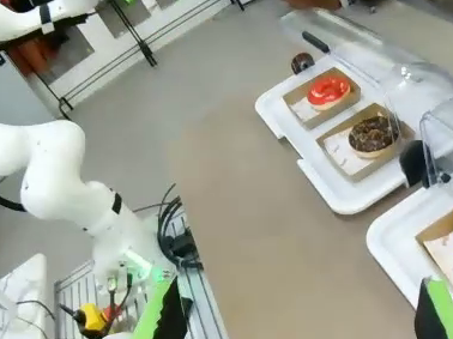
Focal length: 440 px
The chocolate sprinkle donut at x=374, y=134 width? About 86 mm, judging by the image.
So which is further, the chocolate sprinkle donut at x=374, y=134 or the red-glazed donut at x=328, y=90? The red-glazed donut, by depth.
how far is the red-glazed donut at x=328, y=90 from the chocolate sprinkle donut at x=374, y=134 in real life ~193 mm
